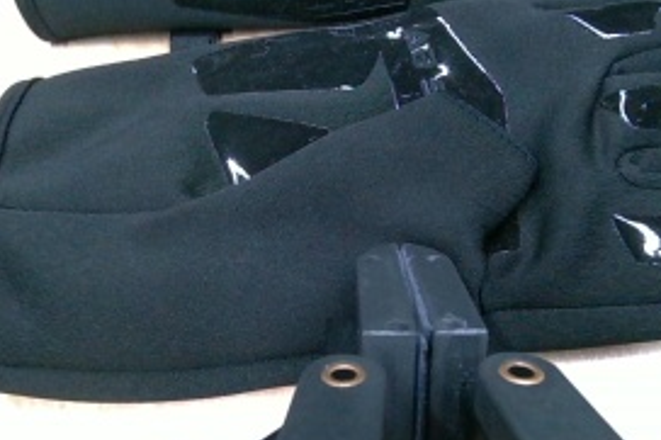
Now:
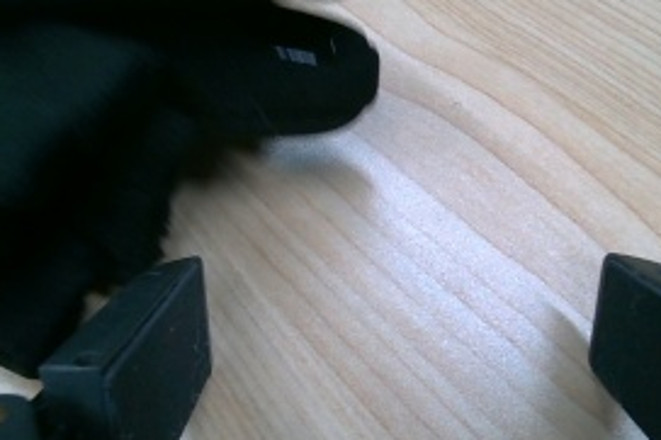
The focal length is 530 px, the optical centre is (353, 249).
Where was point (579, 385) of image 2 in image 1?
out of view
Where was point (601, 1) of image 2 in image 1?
out of view
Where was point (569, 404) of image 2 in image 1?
out of view
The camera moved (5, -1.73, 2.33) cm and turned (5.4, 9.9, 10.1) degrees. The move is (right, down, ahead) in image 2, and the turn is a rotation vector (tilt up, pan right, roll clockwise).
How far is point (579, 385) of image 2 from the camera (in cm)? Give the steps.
Same point in image 1: out of view, so can't triangulate
Estimated depth ≈ 10.1 cm
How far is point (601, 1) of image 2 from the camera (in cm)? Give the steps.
Same point in image 1: out of view, so can't triangulate
Estimated depth ≈ 15.1 cm
